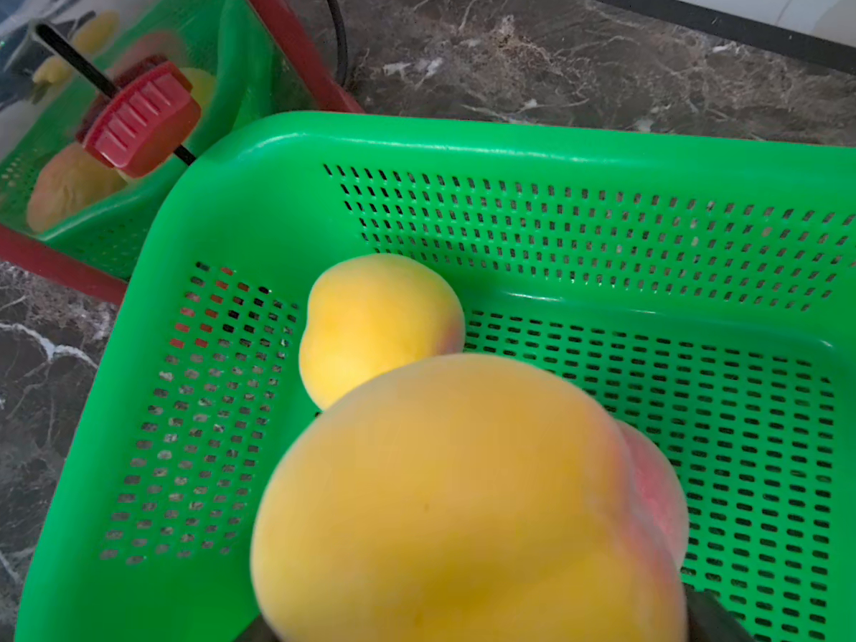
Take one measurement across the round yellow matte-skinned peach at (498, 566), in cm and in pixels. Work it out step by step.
True span ≈ 6.8 cm
Edges: (251, 566), (674, 566)
Apparent span = 674 - 251 = 423 px
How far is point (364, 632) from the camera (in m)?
0.068
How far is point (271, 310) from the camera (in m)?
0.270
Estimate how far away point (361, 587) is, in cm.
6.9
